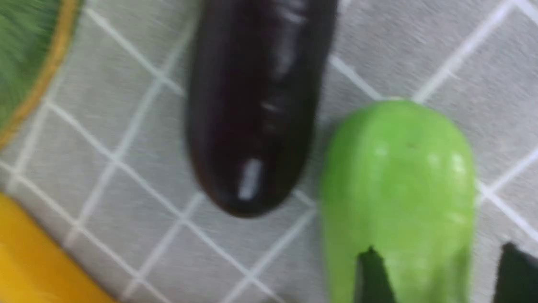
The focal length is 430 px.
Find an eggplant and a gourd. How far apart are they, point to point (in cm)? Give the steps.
Eggplant: pixel (256, 105), depth: about 12.6 cm
Gourd: pixel (399, 168), depth: about 12.4 cm
Gap in the image plane: about 4.5 cm
Depth gap = 12.6 - 12.4 = 0.2 cm
Straight-line distance = sqrt(gap in the image plane^2 + depth gap^2) = sqrt(4.5^2 + 0.2^2) = 4.5 cm
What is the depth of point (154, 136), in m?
0.185
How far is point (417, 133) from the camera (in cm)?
12.3
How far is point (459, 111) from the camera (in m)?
0.145
